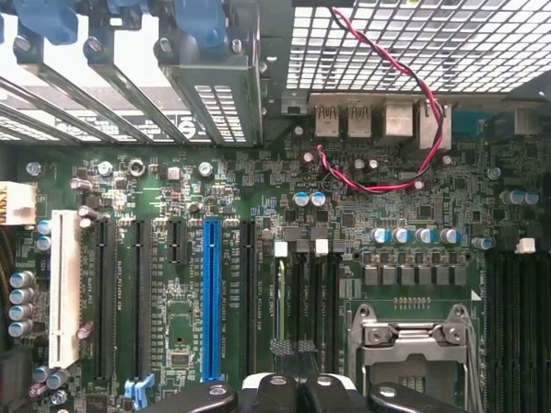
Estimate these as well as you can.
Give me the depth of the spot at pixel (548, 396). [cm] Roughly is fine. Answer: Estimated at 21 cm.
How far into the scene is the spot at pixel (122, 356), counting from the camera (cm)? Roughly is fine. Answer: Looks like 21 cm.
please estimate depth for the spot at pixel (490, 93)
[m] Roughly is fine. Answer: It's about 0.18 m away.
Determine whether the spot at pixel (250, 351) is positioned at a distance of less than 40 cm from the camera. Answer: Yep.
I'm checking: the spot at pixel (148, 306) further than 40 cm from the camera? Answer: Nope.
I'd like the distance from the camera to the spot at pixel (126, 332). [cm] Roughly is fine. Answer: Depth: 21 cm.
